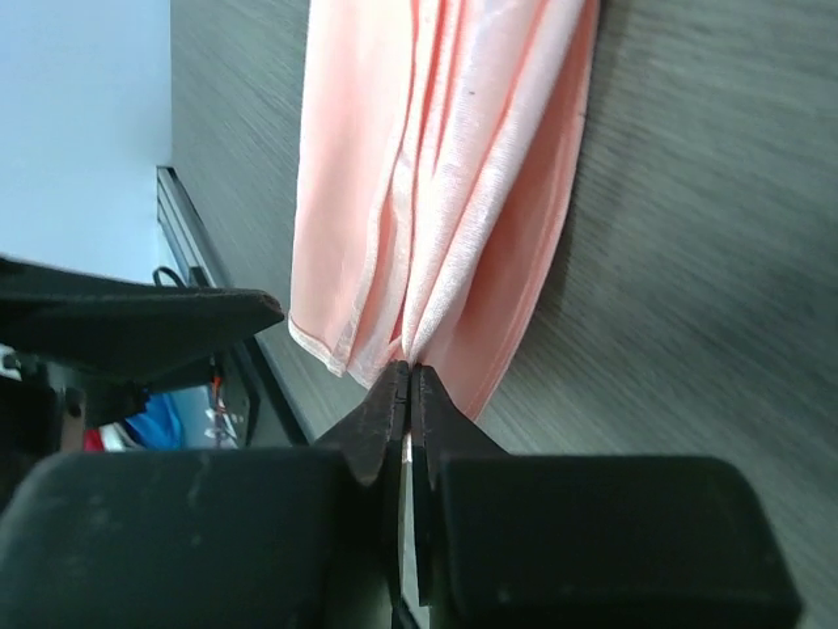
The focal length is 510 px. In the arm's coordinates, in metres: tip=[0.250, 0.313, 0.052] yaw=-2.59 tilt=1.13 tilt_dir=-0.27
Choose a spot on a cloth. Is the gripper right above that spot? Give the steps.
Cloth: at (478, 199)
Spot straight below the gripper: (478, 363)
Error right in the picture ≈ 0.008 m
Error up in the picture ≈ 0.050 m
Picture right, in the arm's axes = (cos(yaw), sin(yaw)) = (cos(-2.59), sin(-2.59)) = (-0.852, -0.524)
Picture up, in the arm's axes = (-sin(yaw), cos(yaw)) = (0.524, -0.852)
Move = error right × picture right + error up × picture up = 0.008 × (-0.852, -0.524) + 0.050 × (0.524, -0.852) = (0.019, -0.047) m
New position = tip + move = (0.250, 0.313) + (0.019, -0.047) = (0.269, 0.266) m
Distance to move = √(0.019² + (-0.047)²) = 0.051 m
Lined up (within 0.02 m)? 0.051 ≥ 0.02, so no
